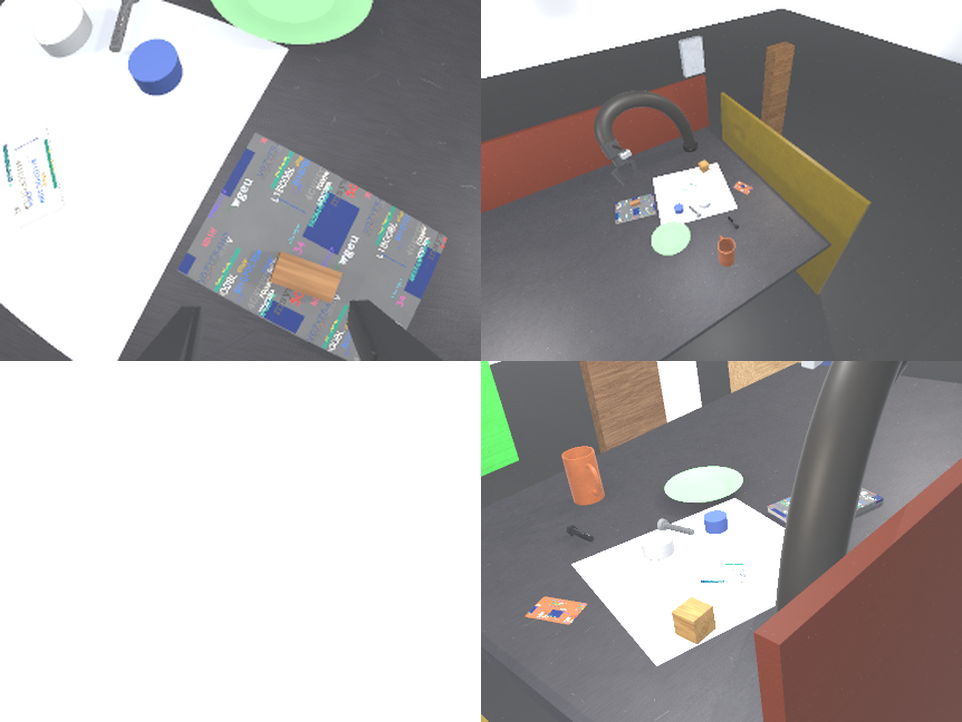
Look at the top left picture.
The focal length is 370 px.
i need the depth for the block located at 306,277
Tell me briefly. Its depth is about 9.8 in.
nearer the camera? the spot at pixel 222,70 or the book located at 313,228
Tell me briefly. The book located at 313,228.
Depth difference? the bolt located at 128,1 vs. the spot at pixel 257,298. Tell me briefly. 2.4 in, approximately.
19 in — is the cylinder located at 155,67 closer than that to the camera? (yes/no) Yes.
How far off is the spot at pixel 347,289 from whoever took this picture? Tell me briefly. I'd estimate 10.2 in.
Checking: how far is the bolt located at 128,1 from the book located at 313,228? Tell me briefly. Just about 10.9 in.
From the camera, how far is the spot at pixel 442,136? Tell me briefly. The depth is 11.7 in.
